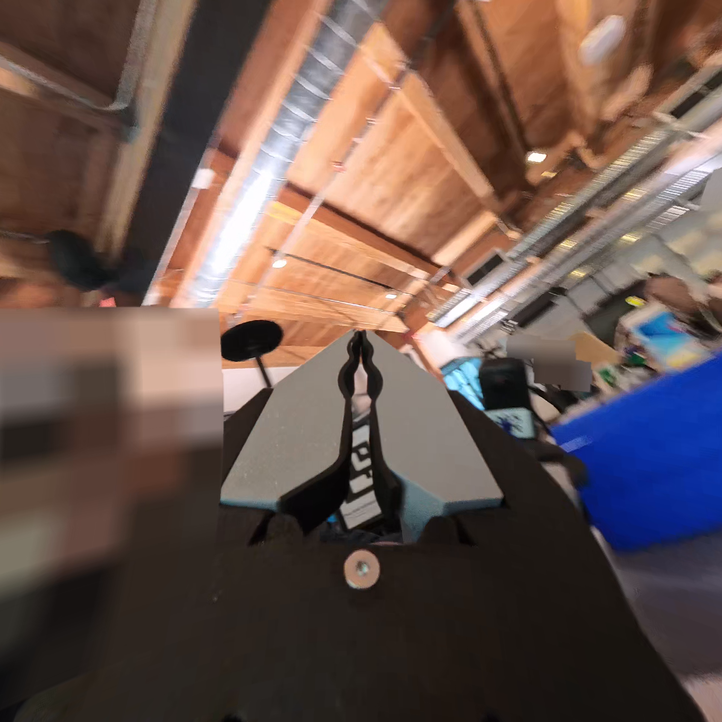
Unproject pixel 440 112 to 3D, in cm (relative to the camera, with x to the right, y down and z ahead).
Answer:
(65.7, -205.2, 250.2)

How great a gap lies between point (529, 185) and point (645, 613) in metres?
5.212

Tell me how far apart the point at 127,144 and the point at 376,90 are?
69.12 inches

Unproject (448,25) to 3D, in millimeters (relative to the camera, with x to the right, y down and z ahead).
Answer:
(634, -2447, 2207)

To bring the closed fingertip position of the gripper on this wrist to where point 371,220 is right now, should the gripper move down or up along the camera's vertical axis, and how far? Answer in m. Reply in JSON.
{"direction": "up", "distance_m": 1.642}

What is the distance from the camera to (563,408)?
109.97 inches

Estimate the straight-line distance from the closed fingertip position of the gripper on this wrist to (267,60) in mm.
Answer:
2462

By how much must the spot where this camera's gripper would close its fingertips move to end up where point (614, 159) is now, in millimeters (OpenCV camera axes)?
(3041, -2399, 3478)

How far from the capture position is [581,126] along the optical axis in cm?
355.7

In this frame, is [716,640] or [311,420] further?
[716,640]

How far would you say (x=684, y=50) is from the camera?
318.0 cm

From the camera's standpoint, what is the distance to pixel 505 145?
135.25 inches

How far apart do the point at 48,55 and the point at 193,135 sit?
913 mm

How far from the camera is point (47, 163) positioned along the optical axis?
185.8 centimetres

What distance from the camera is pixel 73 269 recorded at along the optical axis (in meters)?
2.011

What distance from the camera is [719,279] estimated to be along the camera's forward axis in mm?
2827

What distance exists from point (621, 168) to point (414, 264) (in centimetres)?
262.5

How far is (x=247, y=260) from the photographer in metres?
3.141

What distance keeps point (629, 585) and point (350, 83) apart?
291.9 cm

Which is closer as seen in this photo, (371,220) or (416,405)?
(416,405)

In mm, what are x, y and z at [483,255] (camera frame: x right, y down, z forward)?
(1944, -1669, 4810)

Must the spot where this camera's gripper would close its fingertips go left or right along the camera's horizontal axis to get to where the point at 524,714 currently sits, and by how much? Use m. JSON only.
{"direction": "right", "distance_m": 0.020}

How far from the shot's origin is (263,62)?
1.790 metres

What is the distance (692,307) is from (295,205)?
3504 millimetres

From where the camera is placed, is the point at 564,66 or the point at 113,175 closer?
the point at 113,175

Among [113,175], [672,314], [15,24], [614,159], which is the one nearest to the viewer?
[672,314]

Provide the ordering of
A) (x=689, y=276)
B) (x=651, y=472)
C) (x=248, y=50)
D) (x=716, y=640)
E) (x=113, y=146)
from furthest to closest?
(x=689, y=276) → (x=113, y=146) → (x=248, y=50) → (x=651, y=472) → (x=716, y=640)
